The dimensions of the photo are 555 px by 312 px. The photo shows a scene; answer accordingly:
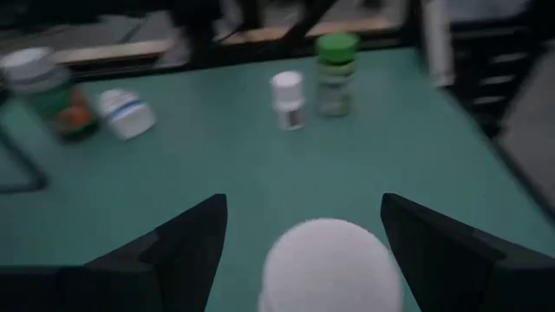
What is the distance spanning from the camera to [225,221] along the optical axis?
0.10 m

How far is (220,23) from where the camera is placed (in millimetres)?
491

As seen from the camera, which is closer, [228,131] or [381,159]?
[381,159]

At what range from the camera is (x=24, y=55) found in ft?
1.09

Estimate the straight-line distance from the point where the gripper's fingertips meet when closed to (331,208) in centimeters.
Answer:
17.5

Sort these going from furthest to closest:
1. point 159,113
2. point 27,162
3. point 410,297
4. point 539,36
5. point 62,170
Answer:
point 539,36 → point 159,113 → point 62,170 → point 27,162 → point 410,297

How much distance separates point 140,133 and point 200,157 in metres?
0.11

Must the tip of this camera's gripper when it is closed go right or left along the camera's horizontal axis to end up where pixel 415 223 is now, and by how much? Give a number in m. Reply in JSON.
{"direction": "right", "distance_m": 0.031}

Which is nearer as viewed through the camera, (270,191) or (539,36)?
(270,191)

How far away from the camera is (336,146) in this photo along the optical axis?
1.101 feet

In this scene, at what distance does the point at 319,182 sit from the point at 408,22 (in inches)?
13.23

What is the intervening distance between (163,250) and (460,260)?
7.0cm

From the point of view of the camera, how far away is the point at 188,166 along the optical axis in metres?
0.34

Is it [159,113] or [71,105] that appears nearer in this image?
[71,105]

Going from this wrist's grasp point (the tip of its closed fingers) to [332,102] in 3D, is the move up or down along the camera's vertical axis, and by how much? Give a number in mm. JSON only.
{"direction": "up", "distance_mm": 91}

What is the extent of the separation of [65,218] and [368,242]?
329 millimetres

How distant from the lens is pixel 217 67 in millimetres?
495

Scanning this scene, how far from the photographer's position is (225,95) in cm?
43.4

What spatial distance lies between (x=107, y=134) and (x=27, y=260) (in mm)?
184

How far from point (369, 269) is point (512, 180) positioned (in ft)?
0.86

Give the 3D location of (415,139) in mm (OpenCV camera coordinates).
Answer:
(160, -22, 330)

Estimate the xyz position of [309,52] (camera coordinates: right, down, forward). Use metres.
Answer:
(0.051, -0.186, 0.489)

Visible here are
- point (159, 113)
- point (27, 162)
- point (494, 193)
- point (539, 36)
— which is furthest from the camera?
point (539, 36)

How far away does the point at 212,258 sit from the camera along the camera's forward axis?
91mm

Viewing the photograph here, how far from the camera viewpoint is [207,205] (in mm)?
94

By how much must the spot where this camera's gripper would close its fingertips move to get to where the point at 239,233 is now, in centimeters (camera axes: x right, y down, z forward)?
(-4.8, 5.2, 15.8)

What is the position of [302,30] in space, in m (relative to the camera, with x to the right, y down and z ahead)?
(0.037, -0.212, 0.464)
